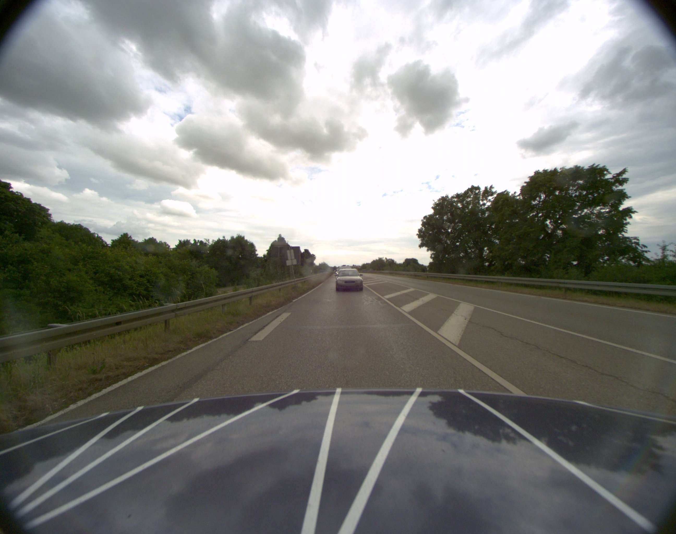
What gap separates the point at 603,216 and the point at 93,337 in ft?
76.9

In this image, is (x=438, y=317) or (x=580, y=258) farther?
(x=580, y=258)

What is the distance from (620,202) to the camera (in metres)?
15.4

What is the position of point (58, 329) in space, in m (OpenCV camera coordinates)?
(-12.34, 2.65, 10.43)

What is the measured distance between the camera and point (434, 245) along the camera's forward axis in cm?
2966

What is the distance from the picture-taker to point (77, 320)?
11.6 m

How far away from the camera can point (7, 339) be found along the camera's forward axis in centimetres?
849

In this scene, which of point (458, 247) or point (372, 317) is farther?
point (458, 247)

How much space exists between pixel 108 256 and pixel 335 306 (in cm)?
1454

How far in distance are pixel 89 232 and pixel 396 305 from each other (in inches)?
1919

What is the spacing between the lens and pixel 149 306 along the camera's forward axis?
14460 mm

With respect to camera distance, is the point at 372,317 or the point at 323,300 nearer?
the point at 372,317

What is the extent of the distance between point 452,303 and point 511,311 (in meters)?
2.14

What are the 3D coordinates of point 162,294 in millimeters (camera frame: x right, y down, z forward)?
(-12552, 1775, 16867)

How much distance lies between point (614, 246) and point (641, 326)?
12.8 metres

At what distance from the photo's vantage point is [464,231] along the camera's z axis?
24770 millimetres

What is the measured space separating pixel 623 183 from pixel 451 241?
1239 cm

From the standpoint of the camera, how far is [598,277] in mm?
11533

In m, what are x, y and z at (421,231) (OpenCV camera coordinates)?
(9.43, -4.43, 27.34)

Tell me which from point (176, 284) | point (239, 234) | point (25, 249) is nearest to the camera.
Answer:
point (25, 249)

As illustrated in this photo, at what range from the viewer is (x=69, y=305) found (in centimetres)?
1131

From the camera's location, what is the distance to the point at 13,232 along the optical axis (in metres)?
12.8

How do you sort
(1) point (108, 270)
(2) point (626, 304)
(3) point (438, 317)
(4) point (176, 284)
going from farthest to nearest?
(4) point (176, 284), (1) point (108, 270), (2) point (626, 304), (3) point (438, 317)
